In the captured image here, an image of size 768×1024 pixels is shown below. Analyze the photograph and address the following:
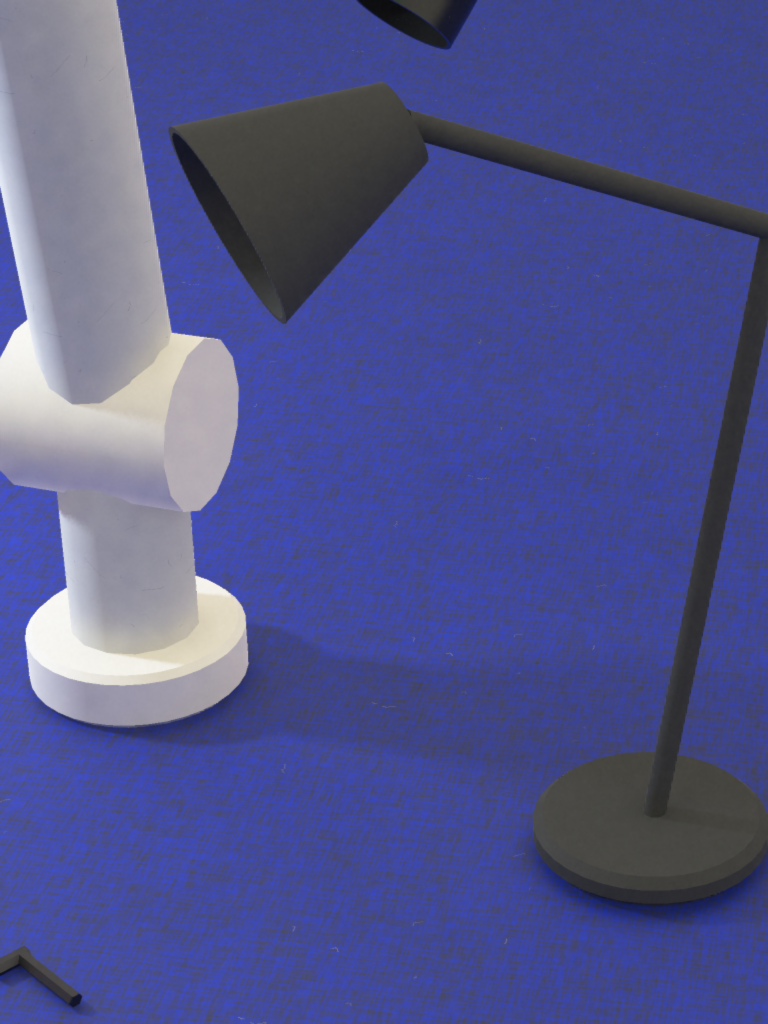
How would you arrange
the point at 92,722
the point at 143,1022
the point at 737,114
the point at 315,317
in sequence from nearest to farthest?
the point at 143,1022, the point at 92,722, the point at 315,317, the point at 737,114

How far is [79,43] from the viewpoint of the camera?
1293mm

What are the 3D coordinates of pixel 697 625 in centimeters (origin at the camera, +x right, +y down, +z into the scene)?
(15.8, 5.7, 131.8)

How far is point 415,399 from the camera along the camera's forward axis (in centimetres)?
185.4

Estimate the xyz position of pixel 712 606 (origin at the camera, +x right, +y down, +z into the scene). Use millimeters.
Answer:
(199, 57, 1587)

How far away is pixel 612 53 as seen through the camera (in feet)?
8.226

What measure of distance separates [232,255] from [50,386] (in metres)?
0.277

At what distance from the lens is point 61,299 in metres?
1.376

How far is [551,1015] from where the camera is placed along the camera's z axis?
1.254m

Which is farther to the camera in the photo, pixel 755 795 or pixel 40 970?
pixel 755 795

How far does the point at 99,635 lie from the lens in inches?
58.77

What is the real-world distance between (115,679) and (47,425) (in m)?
0.153

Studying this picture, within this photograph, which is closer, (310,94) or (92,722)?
(92,722)

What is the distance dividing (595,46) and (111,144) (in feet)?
4.170

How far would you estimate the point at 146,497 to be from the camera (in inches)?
56.39

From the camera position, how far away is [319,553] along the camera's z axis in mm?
1662

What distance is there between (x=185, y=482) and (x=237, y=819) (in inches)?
7.33

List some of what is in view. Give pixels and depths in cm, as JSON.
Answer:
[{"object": "hex key", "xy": [39, 973], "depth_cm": 128.6}]
